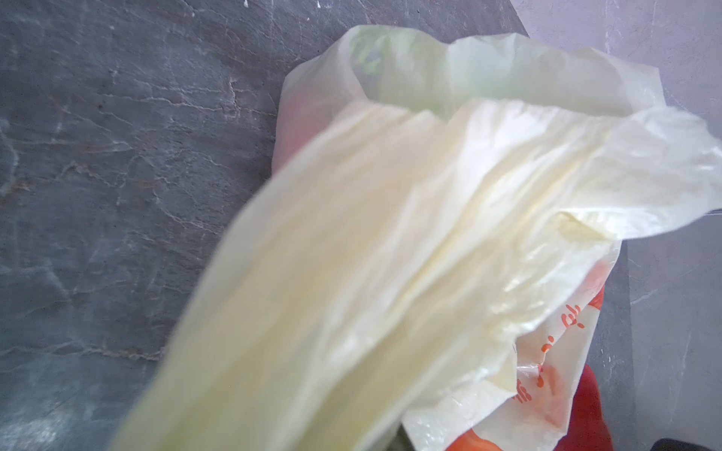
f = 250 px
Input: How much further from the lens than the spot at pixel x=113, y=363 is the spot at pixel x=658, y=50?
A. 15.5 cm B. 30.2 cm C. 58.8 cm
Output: B
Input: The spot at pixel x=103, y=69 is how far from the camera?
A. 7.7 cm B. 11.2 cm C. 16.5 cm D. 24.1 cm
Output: B
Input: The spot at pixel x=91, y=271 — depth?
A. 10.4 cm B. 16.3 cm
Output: A
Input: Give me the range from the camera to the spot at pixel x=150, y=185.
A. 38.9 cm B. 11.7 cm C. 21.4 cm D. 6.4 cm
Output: B
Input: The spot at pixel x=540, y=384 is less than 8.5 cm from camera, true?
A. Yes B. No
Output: B
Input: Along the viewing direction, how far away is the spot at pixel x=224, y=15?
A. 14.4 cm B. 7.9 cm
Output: A
